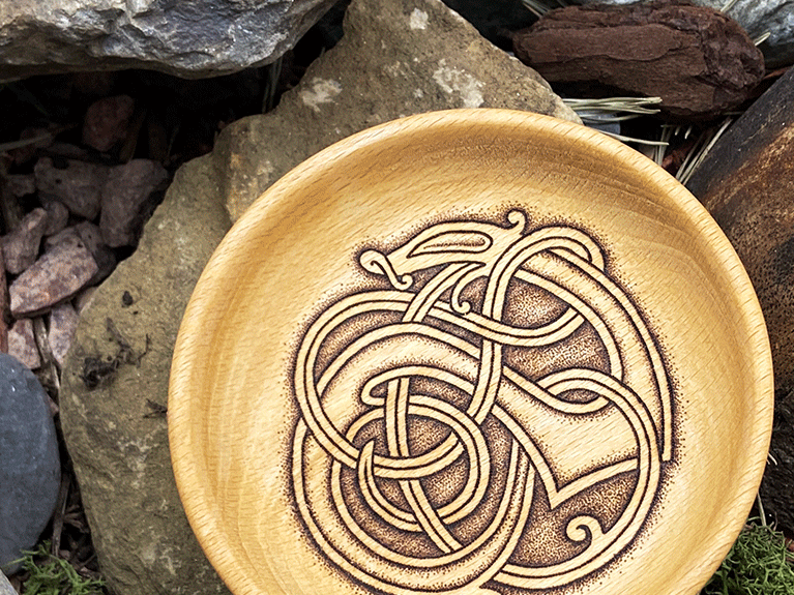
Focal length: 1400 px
* **dist the shallow wooden dish @ (471,404) to the bowl rim @ (540,132):** 7.1 centimeters
